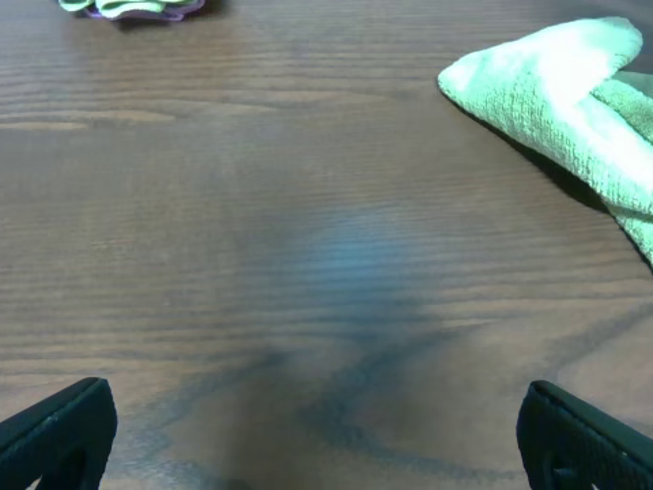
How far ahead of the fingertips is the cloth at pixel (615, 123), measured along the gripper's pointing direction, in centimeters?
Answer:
23.1 centimeters.
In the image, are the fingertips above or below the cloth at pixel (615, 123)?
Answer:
Below.
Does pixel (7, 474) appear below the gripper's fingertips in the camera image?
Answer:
Yes.
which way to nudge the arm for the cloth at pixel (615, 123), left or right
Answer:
Right.
